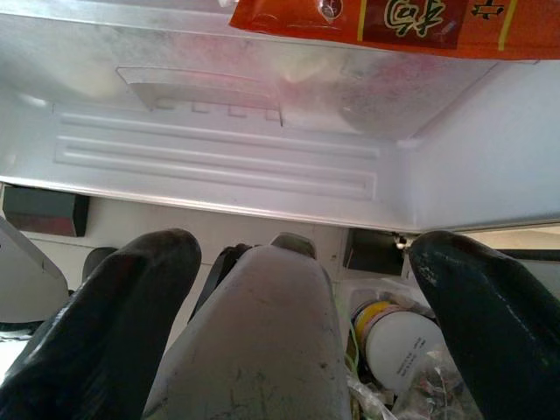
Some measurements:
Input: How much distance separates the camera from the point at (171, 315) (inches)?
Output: About 4 in
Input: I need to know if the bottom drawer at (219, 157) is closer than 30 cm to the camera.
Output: No
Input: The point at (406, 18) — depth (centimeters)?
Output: About 16 cm
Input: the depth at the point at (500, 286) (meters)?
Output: About 0.07 m
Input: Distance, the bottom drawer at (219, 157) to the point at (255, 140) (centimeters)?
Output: About 5 cm
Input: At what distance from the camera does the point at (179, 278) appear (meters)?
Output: About 0.09 m
